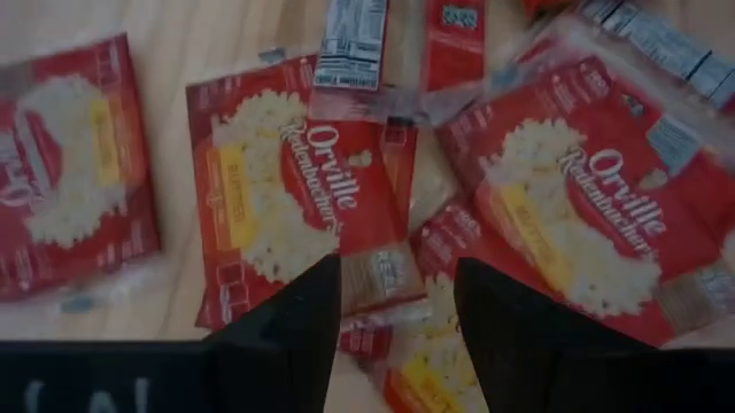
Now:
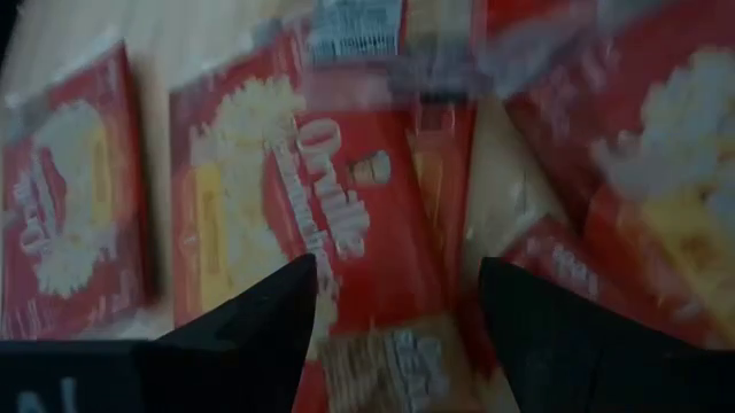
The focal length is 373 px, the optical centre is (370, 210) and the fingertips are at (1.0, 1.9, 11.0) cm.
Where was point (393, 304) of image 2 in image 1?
[375, 236]
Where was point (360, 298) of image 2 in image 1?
[354, 233]
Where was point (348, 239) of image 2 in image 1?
[346, 200]
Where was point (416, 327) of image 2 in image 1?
[389, 248]
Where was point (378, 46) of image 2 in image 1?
[365, 85]
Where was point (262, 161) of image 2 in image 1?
[279, 147]
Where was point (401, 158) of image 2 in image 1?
[378, 156]
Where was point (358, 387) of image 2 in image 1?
[354, 288]
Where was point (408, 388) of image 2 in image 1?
[384, 283]
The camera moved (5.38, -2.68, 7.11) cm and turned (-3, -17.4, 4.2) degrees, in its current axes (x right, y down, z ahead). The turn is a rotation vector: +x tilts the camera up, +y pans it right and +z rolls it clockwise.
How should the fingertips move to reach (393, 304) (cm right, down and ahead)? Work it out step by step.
In image 1: (375, 236)
Lens distortion: small
Corrected for the turn = (375, 236) rotated by (3, 17.4, -4.2) degrees = (493, 212)
Shift in x = 493 - 393 = 100 px
Pixels from centre = 493 - 370 = 123 px
Depth = (focal length * move right - pixels from centre * move ahead) / shift = (373 * 5.38 - 123 * 7.11) / 100 = (2006.74 - 874.53) / 100 = 1132.21 / 100 = 11.3 cm
Right of the camera = (x - centre x) * depth / focal length = (393 - 370) * 11.3 / 373 = 0.7 cm
Down from the camera = (y - centre y) * depth / focal length = (304 - 210) * 11.3 / 373 = 2.8 cm
From the fingertips = (right, down, depth) - fingertips = (0.7, 2.8, 11.3) - (1.0, 1.9, 11.0) = (-0.3, 0.9, 0.3) cm
Between the fingers? maybe
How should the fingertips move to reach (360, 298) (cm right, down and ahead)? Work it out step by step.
In image 1: (354, 233)
Lens distortion: small
Corrected for the turn = (354, 233) rotated by (3, 17.4, -4.2) degrees = (470, 211)
Shift in x = 470 - 360 = 110 px
Pixels from centre = 470 - 370 = 100 px
Depth = (focal length * move right - pixels from centre * move ahead) / shift = (373 * 5.38 - 100 * 7.11) / 110 = (2006.74 - 711) / 110 = 1295.74 / 110 = 11.8 cm
Right of the camera = (x - centre x) * depth / focal length = (360 - 370) * 11.8 / 373 = -0.3 cm
Down from the camera = (y - centre y) * depth / focal length = (298 - 210) * 11.8 / 373 = 2.8 cm
From the fingertips = (right, down, depth) - fingertips = (-0.3, 2.8, 11.8) - (1.0, 1.9, 11.0) = (-1.3, 0.9, 0.8) cm
Between the fingers? maybe
